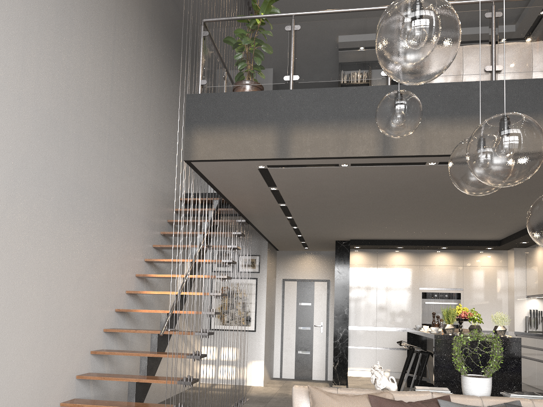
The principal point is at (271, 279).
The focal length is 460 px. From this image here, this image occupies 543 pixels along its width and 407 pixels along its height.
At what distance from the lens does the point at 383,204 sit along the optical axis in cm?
544

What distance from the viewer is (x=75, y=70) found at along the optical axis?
4.46 m

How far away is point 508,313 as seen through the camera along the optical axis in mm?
7968

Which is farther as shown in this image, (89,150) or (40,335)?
(89,150)

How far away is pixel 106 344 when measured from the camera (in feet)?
16.9

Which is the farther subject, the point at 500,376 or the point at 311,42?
the point at 500,376

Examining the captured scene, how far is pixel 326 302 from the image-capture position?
375 inches

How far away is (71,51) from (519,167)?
436 centimetres

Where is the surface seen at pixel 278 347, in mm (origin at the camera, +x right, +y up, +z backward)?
(148, -1430, -9627)

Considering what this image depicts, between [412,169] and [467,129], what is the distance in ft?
1.83

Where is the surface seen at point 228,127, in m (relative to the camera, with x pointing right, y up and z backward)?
(-0.37, 1.31, -4.02)

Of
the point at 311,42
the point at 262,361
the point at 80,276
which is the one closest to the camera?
the point at 311,42

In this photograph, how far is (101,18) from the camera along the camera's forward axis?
4915mm

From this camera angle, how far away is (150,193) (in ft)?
20.5

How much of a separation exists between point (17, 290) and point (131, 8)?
3.84 metres

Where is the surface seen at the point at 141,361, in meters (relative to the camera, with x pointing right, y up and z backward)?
(-1.32, -0.84, -4.72)

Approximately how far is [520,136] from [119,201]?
4.72 meters

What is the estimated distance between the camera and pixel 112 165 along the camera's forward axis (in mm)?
5197

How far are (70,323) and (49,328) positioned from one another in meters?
0.33

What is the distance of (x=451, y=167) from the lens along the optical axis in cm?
182

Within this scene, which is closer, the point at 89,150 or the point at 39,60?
the point at 39,60

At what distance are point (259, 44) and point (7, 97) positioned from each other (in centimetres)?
212

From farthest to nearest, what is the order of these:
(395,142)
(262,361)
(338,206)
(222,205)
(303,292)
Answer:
1. (303,292)
2. (262,361)
3. (222,205)
4. (338,206)
5. (395,142)
